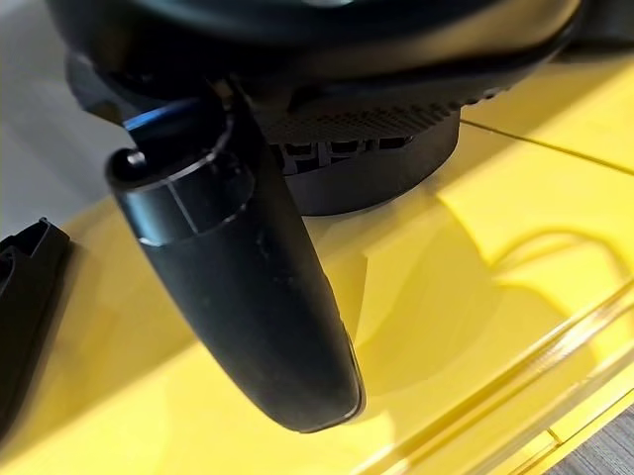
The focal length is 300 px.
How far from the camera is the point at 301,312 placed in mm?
70

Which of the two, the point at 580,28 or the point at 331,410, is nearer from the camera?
the point at 331,410

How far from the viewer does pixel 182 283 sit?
0.06 meters

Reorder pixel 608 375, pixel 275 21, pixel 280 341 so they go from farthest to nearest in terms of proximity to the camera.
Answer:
pixel 608 375 > pixel 280 341 > pixel 275 21

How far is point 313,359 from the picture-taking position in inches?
2.89

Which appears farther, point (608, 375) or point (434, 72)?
point (608, 375)

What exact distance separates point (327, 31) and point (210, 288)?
0.05 m

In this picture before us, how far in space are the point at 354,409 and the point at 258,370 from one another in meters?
0.03

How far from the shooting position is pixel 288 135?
0.08 m

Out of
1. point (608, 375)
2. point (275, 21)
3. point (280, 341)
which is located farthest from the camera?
point (608, 375)

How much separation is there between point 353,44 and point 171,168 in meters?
0.04

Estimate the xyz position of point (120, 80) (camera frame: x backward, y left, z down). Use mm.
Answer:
(-55, 36, -31)

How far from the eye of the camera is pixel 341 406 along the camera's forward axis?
0.263 feet

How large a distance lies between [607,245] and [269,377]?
14.0 cm

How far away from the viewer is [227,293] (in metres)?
0.06

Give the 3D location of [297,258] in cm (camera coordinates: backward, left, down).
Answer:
(-7.0, 0.4, 0.3)

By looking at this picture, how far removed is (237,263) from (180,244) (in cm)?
1.2

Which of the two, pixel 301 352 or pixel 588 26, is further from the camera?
pixel 588 26

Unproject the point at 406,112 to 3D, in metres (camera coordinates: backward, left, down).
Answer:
(-0.068, -0.021, -0.031)

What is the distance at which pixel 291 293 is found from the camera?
2.70 inches

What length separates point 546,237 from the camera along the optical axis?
13.0cm

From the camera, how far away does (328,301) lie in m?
0.08
